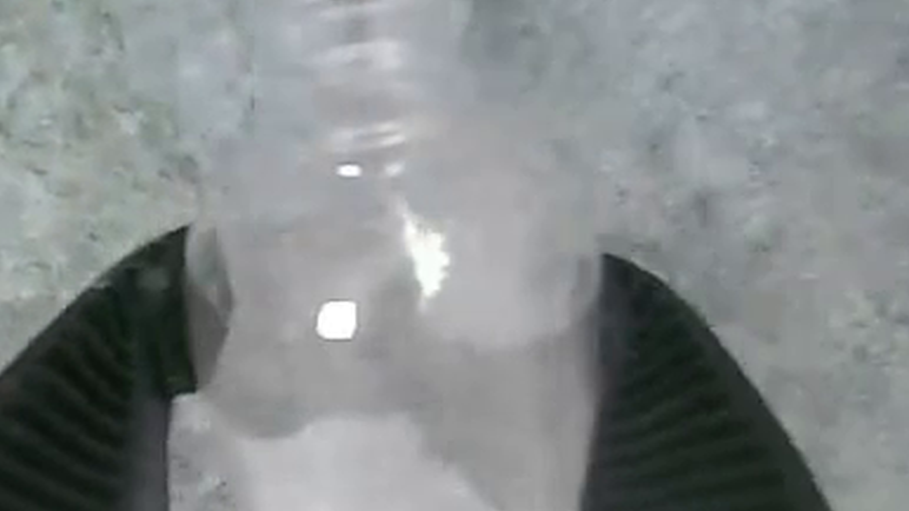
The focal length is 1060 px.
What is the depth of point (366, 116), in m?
0.119
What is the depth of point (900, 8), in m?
0.116
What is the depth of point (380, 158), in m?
0.121
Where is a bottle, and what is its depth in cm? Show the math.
Location: (396, 243)
Edges: (189, 303), (594, 303)
Size in pixels = 594 − 189 = 405 px
Actual size ≈ 4.7 cm
Distance = focal length × actual size / size in pixels = 1060 × 4.7 / 405 = 12.3 cm
